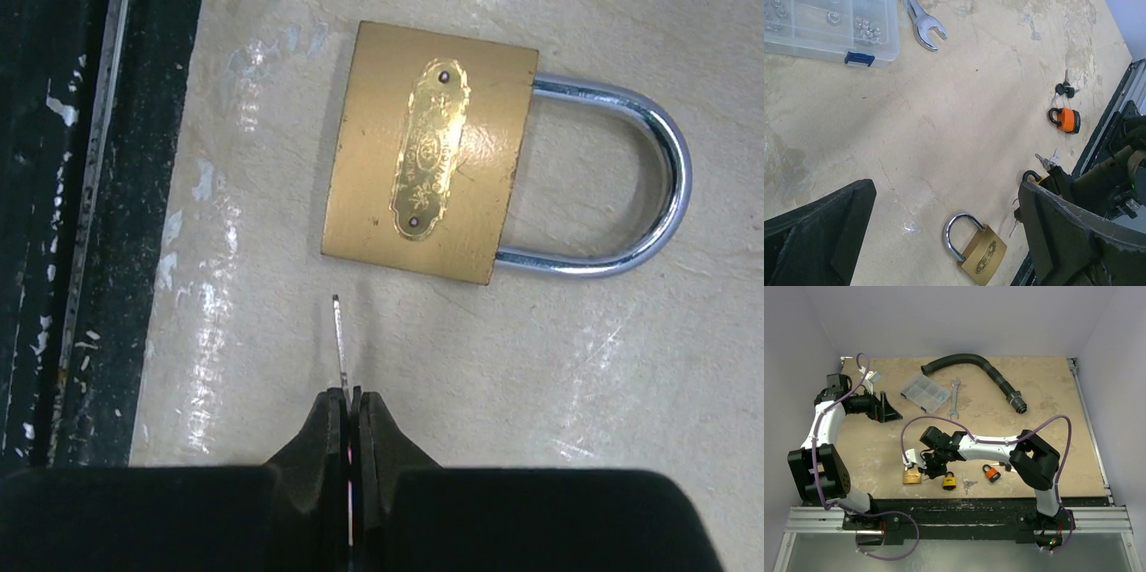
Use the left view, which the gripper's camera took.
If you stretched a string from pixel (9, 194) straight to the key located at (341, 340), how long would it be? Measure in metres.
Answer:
0.118 metres
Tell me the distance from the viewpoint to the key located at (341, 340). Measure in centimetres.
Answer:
16.7 centimetres
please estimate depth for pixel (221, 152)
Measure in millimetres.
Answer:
162 millimetres
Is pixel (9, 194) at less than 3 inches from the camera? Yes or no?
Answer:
no
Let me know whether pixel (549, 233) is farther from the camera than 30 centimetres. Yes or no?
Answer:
no
